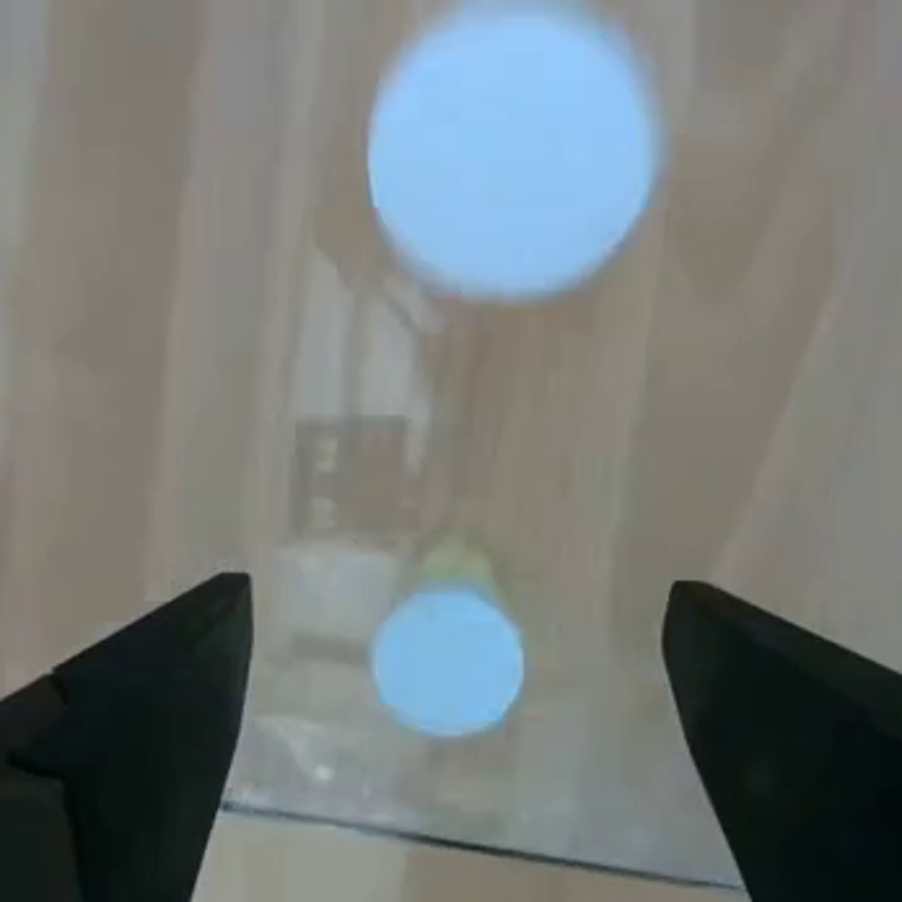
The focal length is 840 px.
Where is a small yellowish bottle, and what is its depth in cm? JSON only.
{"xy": [452, 657], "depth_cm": 14.4}
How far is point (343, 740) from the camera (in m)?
0.213
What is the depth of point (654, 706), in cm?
20.4
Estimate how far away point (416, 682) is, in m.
0.145
